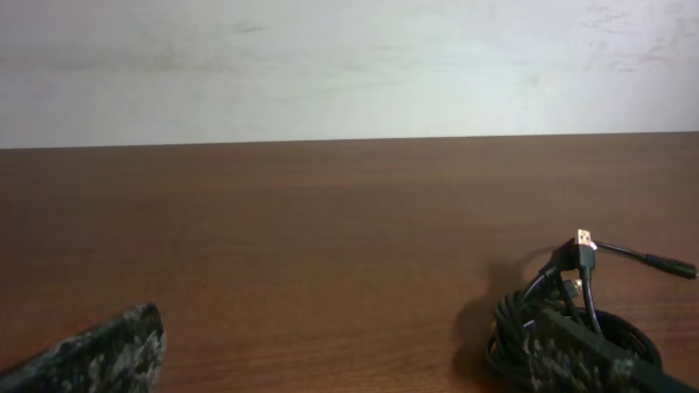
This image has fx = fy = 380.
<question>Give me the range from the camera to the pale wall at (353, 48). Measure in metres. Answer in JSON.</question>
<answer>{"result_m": 0.564}</answer>
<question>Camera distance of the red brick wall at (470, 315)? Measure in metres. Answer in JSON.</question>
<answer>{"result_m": null}</answer>
